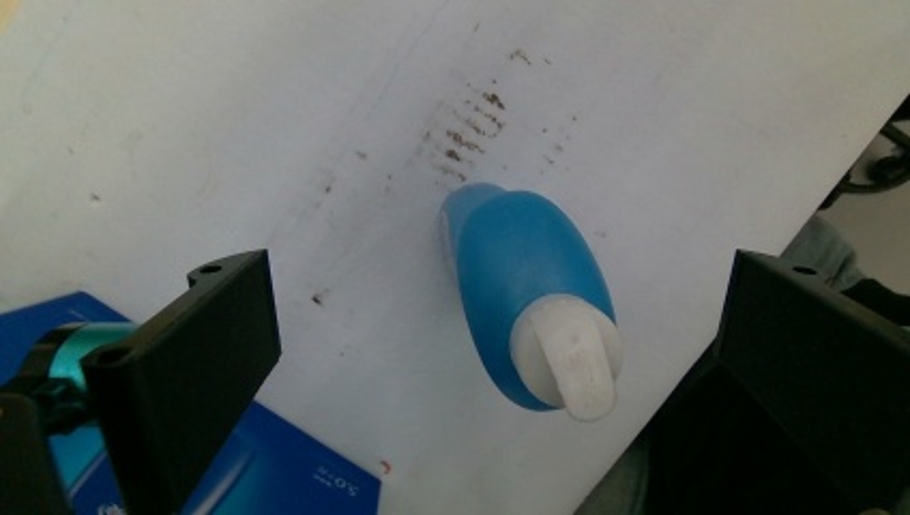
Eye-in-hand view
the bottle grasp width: 4.8 centimeters
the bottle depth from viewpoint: 15.3 centimeters
